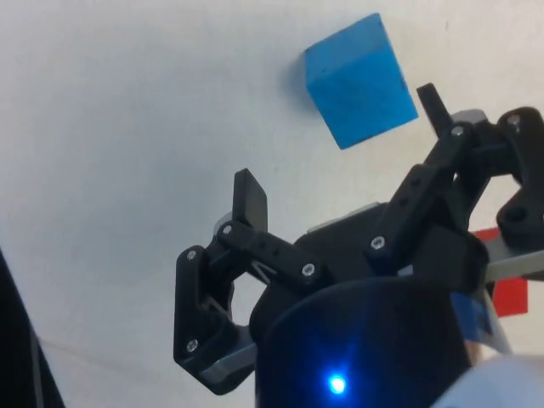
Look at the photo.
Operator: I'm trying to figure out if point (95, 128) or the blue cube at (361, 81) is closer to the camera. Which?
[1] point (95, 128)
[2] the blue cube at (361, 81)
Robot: 2
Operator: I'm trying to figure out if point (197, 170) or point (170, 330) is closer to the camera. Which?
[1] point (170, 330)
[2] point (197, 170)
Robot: 2
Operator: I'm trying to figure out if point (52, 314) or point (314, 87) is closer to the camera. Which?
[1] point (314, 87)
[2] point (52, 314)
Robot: 1
